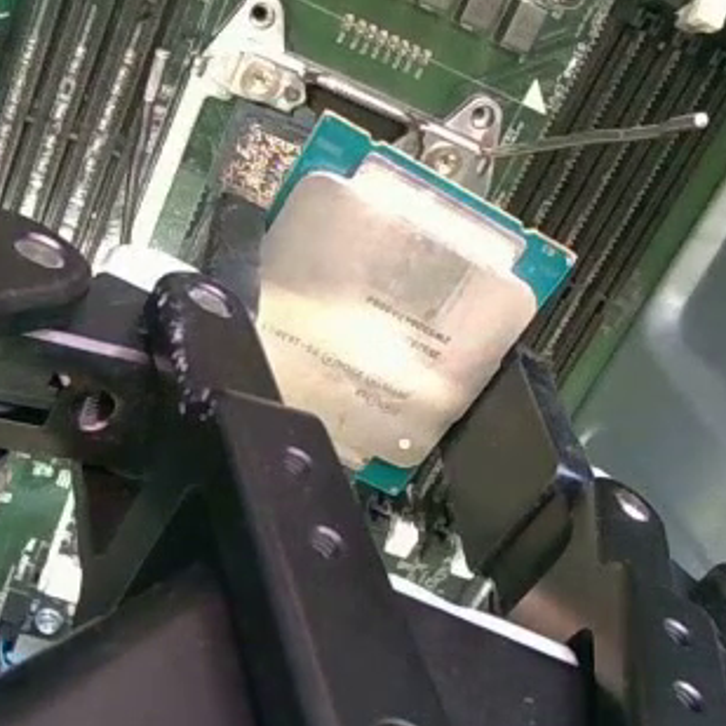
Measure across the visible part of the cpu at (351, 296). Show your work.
Physical size ≈ 4.4 cm
Edge pixels: (261, 242), (490, 380)
Apparent size = sqrt((490 - 261)^2 + (380 - 242)^2) = 267 px
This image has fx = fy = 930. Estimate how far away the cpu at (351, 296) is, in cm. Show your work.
Distance from the camera = focal length * physical size / apparent size = 930 * 4.4 / 267 = 15.3 cm
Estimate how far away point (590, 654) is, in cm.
9.5
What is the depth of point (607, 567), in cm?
10.6
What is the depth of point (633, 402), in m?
0.237
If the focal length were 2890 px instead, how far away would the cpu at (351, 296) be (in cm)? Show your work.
Distance from the camera = focal length * physical size / apparent size = 2890 * 4.4 / 267 = 47.6 cm
